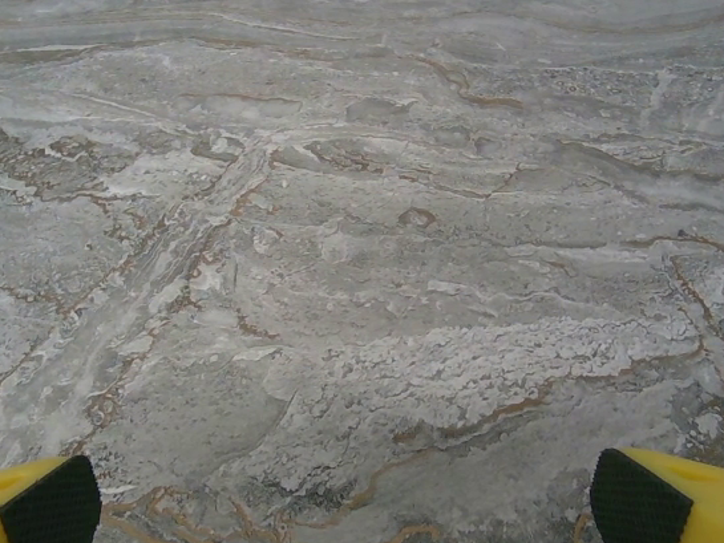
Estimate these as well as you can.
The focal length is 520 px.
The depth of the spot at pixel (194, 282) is 0.197 metres.
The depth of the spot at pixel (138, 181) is 0.234 metres.
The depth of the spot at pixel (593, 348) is 0.176 metres.
